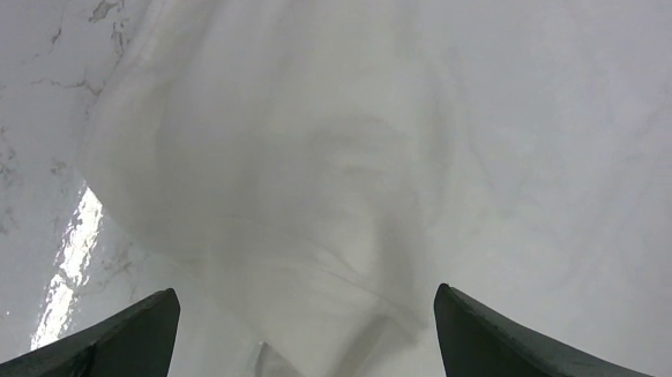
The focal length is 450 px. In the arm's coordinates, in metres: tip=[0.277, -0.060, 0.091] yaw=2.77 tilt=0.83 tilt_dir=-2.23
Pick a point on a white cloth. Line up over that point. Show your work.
White cloth: at (344, 140)
Going straight down, the gripper lands at: (259, 269)
Gap right in the picture ≈ 0.044 m
Gap up in the picture ≈ 0.064 m
Picture right, in the arm's axes = (cos(yaw), sin(yaw)) = (cos(2.77), sin(2.77)) = (-0.932, 0.363)
Picture up, in the arm's axes = (-sin(yaw), cos(yaw)) = (-0.363, -0.932)
Move = gap right × picture right + gap up × picture up = 0.044 × (-0.932, 0.363) + 0.064 × (-0.363, -0.932) = (-0.064, -0.044) m
Target = tip + move = (0.277, -0.060) + (-0.064, -0.044) = (0.213, -0.104) m
Distance to move = √((-0.064)² + (-0.044)²) = 0.078 m
Already lined up (within 0.02 m)? 0.078 ≥ 0.02, so no
